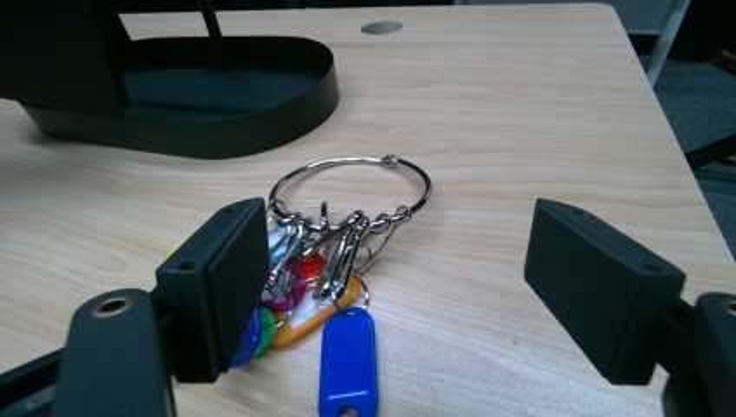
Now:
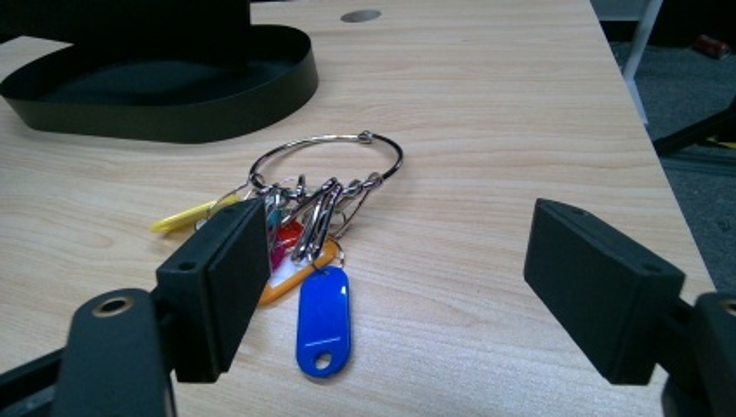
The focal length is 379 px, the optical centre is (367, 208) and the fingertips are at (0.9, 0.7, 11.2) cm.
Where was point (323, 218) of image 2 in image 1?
[348, 254]
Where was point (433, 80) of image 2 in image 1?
[458, 100]
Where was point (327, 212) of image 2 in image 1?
[352, 248]
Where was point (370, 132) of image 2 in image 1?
[395, 157]
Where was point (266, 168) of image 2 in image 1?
[285, 190]
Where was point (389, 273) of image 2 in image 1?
[417, 317]
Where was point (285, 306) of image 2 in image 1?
[306, 349]
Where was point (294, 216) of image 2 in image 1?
[316, 248]
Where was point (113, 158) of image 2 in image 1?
[128, 172]
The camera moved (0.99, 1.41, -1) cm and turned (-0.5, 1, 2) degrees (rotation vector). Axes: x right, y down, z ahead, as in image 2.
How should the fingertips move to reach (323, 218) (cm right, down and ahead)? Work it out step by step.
Same point in image 1: (348, 254)
Lens distortion: small
Without the rotation = (348, 254) rotated by (0.5, -1, -2) degrees = (343, 251)
Shift in y = 251 - 218 = 33 px
Pixels from centre = 251 - 208 = 43 px
Depth = (focal length × move down - pixels from centre × move ahead) / shift = (379 × 1.41 - 43 × (-1)) / 33 = (534.39 - (-43)) / 33 = 577.39 / 33 = 17.5 cm
Right of the camera = (x - centre x) × depth / focal length = (323 - 367) × 17.5 / 379 = -2.0 cm
Down from the camera = (y - centre y) × depth / focal length = (218 - 208) × 17.5 / 379 = 0.5 cm
Offset = (right, down, depth) - fingertips = (-2.0, 0.5, 17.5) - (0.9, 0.7, 11.2) = (-2.9, -0.2, 6.3) cm
Is that point where the fingertips would close? no
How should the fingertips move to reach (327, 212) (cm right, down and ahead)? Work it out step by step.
Same point in image 1: (352, 248)
Lens distortion: small
Without the rotation = (352, 248) rotated by (0.5, -1, -2) degrees = (347, 245)
Shift in y = 245 - 212 = 33 px
Pixels from centre = 245 - 208 = 37 px
Depth = (focal length × move down - pixels from centre × move ahead) / shift = (379 × 1.41 - 37 × (-1)) / 33 = (534.39 - (-37)) / 33 = 571.39 / 33 = 17.3 cm
Right of the camera = (x - centre x) × depth / focal length = (327 - 367) × 17.3 / 379 = -1.8 cm
Down from the camera = (y - centre y) × depth / focal length = (212 - 208) × 17.3 / 379 = 0.2 cm
Offset = (right, down, depth) - fingertips = (-1.8, 0.2, 17.3) - (0.9, 0.7, 11.2) = (-2.7, -0.5, 6.1) cm
Is that point where the fingertips would close? no
